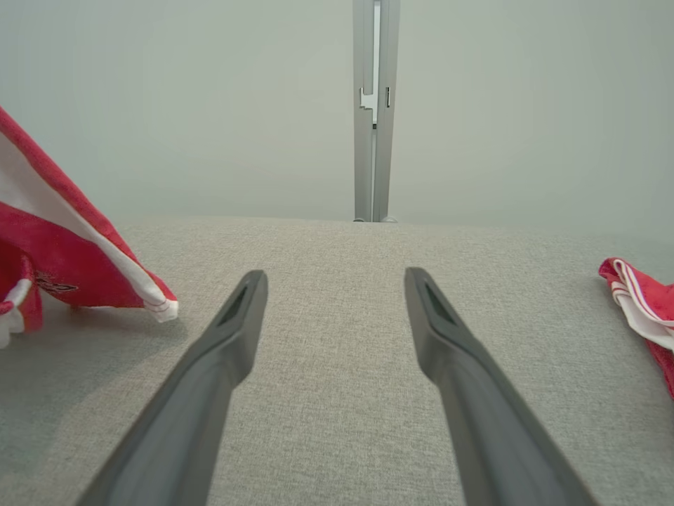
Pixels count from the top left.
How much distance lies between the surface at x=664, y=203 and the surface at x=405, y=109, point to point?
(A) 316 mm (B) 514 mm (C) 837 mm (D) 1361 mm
(B)
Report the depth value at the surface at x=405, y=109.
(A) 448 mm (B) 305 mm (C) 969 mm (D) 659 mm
(D)
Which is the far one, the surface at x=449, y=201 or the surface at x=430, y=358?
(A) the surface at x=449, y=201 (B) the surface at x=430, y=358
(A)
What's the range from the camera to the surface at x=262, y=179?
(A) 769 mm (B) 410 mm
(A)
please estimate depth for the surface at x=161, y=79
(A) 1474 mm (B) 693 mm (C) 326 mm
(B)
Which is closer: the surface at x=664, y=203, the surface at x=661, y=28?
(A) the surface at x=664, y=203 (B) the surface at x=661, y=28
(B)
